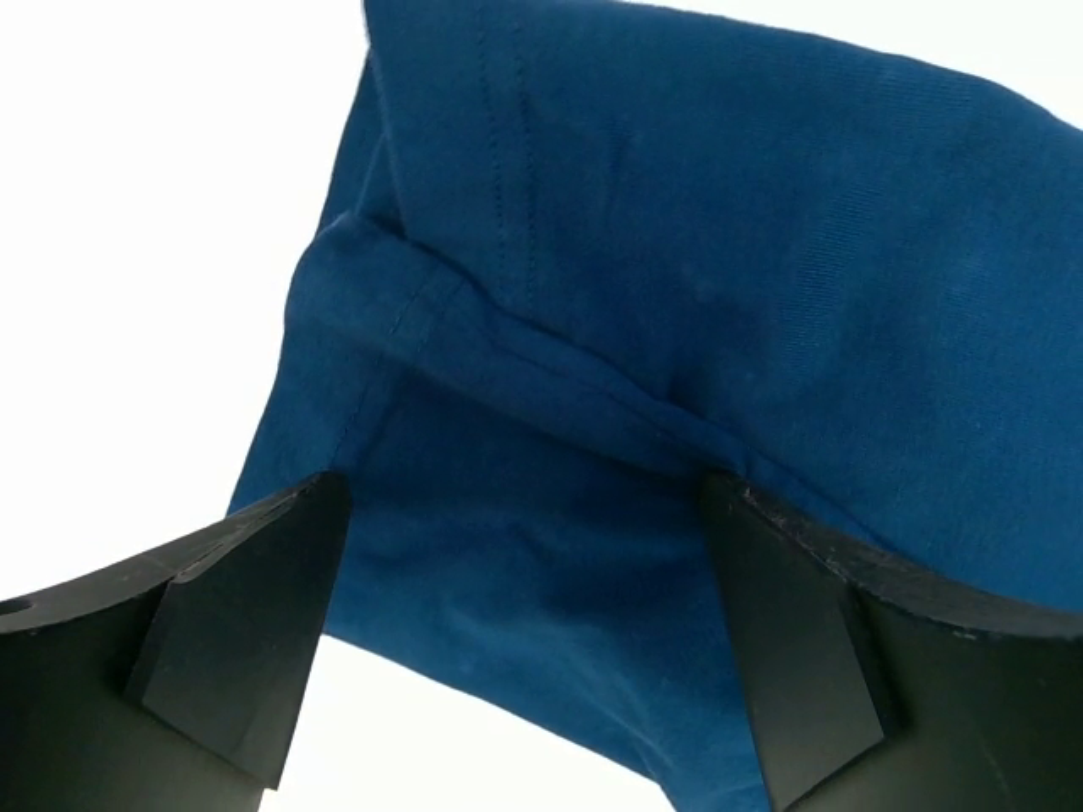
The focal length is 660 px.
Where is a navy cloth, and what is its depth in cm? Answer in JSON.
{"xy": [637, 249], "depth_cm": 13.3}
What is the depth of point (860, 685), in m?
0.077
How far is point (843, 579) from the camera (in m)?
0.085
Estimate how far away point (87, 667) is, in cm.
6.9
